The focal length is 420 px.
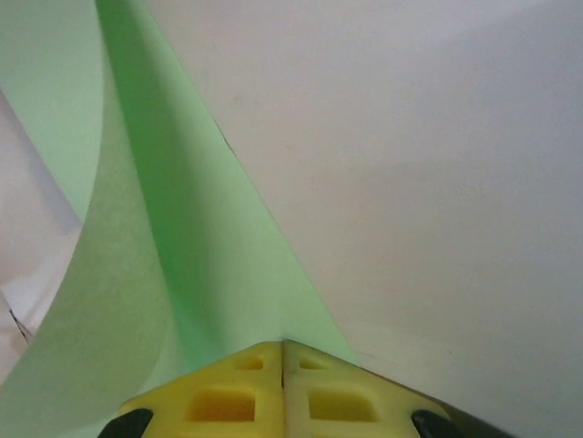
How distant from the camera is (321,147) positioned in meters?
0.062

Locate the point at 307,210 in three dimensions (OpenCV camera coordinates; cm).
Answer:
(0.3, -0.1, 7.0)

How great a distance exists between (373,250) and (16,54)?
13.1 centimetres

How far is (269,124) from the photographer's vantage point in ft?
0.220

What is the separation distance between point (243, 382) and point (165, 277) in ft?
0.173

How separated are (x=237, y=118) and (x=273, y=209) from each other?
17mm

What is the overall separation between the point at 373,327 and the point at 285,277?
19 millimetres

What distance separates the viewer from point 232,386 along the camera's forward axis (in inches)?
2.82

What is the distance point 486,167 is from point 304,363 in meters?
0.052

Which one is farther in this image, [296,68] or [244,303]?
[244,303]

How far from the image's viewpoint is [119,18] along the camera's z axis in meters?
0.081

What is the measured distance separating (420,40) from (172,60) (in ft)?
0.155

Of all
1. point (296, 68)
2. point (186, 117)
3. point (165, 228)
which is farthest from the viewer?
point (165, 228)

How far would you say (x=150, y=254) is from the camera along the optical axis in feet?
0.331

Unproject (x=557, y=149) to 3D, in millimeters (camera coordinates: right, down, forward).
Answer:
(26, -7, 41)

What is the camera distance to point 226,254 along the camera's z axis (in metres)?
0.091

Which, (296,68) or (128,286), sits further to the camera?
(128,286)

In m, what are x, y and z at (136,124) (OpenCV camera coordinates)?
(-0.034, -0.021, 0.092)

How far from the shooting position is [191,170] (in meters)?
0.086

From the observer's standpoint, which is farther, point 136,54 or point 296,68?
point 136,54

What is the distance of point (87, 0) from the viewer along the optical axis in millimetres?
87

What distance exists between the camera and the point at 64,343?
8.3cm

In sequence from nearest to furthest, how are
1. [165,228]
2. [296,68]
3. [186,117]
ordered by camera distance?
[296,68] → [186,117] → [165,228]
